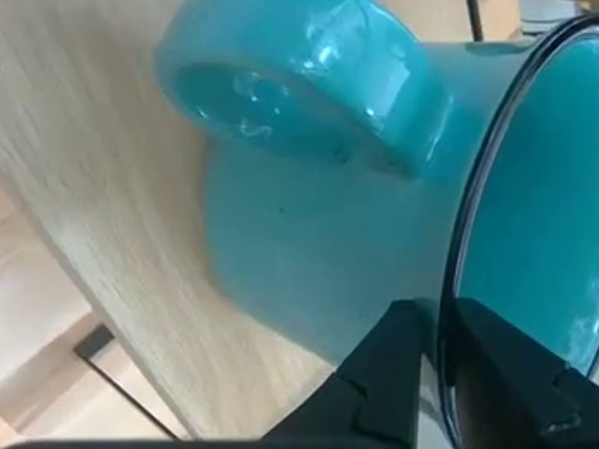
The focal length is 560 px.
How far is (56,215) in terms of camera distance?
14.6 centimetres

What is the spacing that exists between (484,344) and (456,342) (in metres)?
0.014

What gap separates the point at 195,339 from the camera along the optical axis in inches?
7.12

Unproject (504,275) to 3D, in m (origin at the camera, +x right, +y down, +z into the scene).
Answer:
(0.067, 0.017, 0.176)

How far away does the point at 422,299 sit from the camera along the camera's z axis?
10.3 cm

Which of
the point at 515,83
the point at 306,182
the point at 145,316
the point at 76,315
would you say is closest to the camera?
the point at 515,83

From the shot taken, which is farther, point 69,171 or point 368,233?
point 69,171

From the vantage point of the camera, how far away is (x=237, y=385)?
196 mm

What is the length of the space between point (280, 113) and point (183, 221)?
2.31 inches

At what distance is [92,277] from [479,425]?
0.361 feet

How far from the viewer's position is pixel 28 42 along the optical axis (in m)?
0.134

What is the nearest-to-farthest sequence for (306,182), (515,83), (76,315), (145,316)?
(515,83) → (306,182) → (145,316) → (76,315)

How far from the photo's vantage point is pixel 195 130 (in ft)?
0.545

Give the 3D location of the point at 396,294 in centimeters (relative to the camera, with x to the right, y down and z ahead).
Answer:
(1.9, 1.4, 11.0)

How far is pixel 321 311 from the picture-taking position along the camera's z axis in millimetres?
132

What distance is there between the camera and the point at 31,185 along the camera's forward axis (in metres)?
0.141

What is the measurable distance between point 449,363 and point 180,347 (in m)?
0.102

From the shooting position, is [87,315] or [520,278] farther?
[87,315]

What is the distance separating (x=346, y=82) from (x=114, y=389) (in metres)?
0.283

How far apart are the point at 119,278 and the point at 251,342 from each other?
0.180 feet

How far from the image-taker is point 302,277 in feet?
0.448

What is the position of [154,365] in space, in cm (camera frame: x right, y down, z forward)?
(-4.2, 4.2, 17.3)

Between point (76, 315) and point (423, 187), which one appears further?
point (76, 315)
